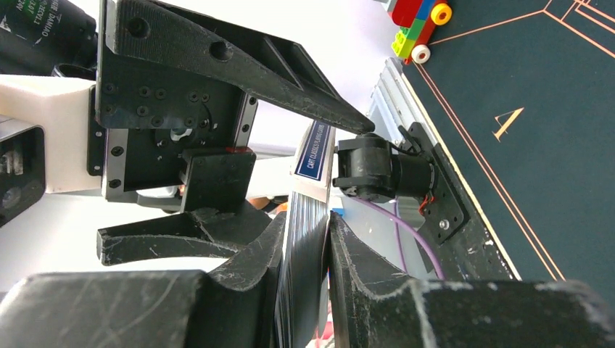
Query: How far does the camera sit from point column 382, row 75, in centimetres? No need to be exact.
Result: 67 centimetres from the camera.
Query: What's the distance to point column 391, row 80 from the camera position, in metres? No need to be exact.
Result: I'd say 0.63 metres.
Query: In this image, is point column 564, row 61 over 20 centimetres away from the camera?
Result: yes
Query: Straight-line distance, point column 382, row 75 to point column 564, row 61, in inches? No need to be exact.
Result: Just about 16 inches.
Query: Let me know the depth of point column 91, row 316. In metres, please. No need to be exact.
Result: Approximately 0.03 metres.
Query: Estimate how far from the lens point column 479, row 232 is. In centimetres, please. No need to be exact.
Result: Approximately 38 centimetres.
